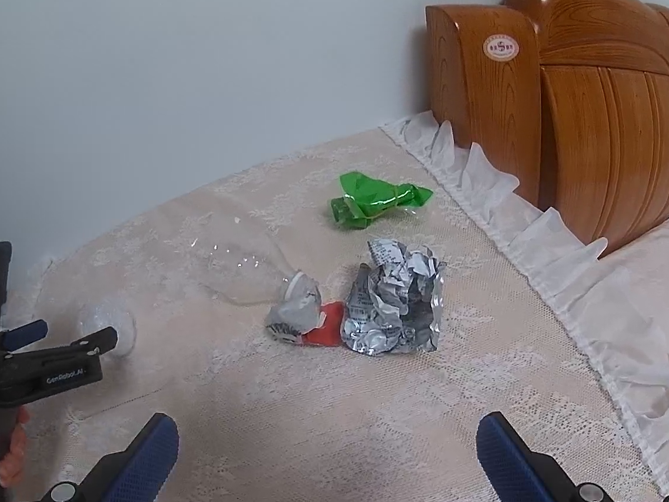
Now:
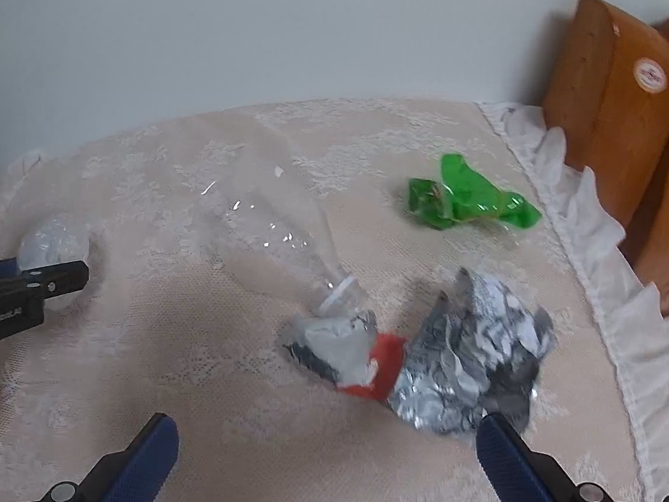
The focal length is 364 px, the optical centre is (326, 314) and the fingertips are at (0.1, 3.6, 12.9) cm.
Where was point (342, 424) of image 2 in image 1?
[319, 367]
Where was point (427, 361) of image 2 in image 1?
[367, 312]
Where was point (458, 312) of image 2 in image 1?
[375, 271]
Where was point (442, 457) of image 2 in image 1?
[394, 369]
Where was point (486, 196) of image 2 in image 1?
[385, 193]
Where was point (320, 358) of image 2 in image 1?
[290, 323]
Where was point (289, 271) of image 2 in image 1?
[263, 284]
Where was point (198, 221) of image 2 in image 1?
[193, 273]
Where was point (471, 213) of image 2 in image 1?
[377, 209]
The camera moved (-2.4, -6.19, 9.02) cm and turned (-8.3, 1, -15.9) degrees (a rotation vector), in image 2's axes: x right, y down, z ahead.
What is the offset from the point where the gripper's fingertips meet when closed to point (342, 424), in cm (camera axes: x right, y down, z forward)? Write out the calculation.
Match in image 1: (319, 367)
Lens distortion: small
With the camera's turn undone = (319, 367) rotated by (8.3, -1, 15.9) degrees = (306, 310)
Parallax in y = 310 − 424 = -114 px
Pixels from centre = 310 − 314 = -4 px
Depth = (focal length × move down − pixels from centre × move ahead) ÷ parallax = (364 × (-6.19) − (-4) × 9.02) ÷ (-114) = (-2253.16 − (-36.08)) ÷ (-114) = -2217.08 ÷ (-114) = 19.4 cm
Right of the camera ≈ 0.9 cm
Down from the camera ≈ 6.1 cm
Offset = (right, down, depth) − fingertips = (0.9, 6.1, 19.4) − (0.1, 3.6, 12.9) = (0.8, 2.5, 6.5) cm
Between the fingers? no
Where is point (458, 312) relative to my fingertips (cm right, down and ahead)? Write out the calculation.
Match in image 1: (375, 271)
Lens distortion: small
With the camera's turn undone = (375, 271) rotated by (8.3, -1, 15.9) degrees = (387, 232)
Parallax in y = 232 − 312 = -80 px
Pixels from centre = 232 − 314 = -82 px
Depth = (focal length × move down − pixels from centre × move ahead) ÷ parallax = (364 × (-6.19) − (-82) × 9.02) ÷ (-80) = (-2253.16 − (-739.64)) ÷ (-80) = -1513.52 ÷ (-80) = 18.9 cm
Right of the camera ≈ 7.2 cm
Down from the camera ≈ -0.1 cm
Offset = (right, down, depth) − fingertips = (7.2, -0.1, 18.9) − (0.1, 3.6, 12.9) = (7.1, -3.7, 6.0) cm
Between the fingers? no
